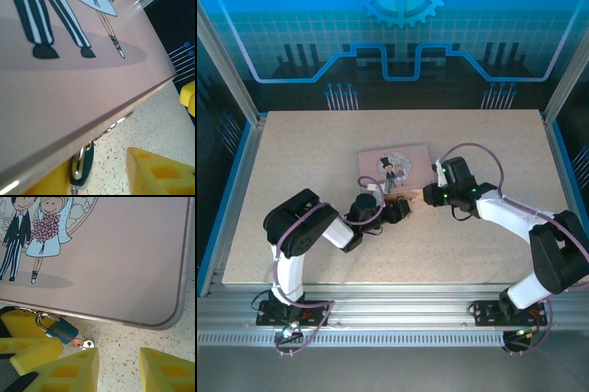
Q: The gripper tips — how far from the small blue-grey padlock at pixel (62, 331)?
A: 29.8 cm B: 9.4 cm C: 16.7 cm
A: B
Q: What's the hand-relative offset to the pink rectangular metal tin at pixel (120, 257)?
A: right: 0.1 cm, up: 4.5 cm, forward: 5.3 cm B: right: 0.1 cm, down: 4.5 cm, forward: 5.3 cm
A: A
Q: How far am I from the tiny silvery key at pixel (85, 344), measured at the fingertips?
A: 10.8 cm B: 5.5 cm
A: A
